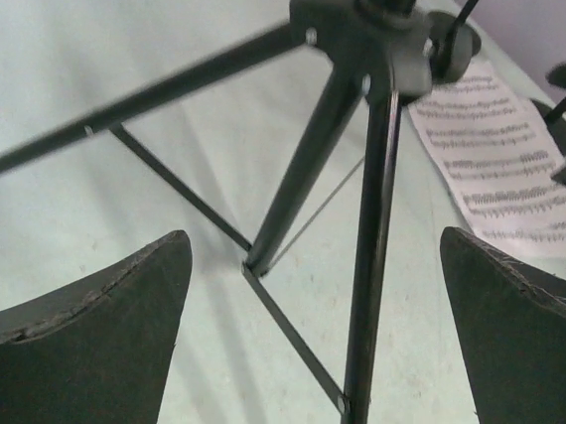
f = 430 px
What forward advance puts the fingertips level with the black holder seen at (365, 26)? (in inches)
2.6 in
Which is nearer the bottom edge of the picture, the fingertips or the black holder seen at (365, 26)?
the fingertips
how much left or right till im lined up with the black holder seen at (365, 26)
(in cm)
1.9 cm right
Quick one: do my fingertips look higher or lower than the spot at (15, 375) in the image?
higher
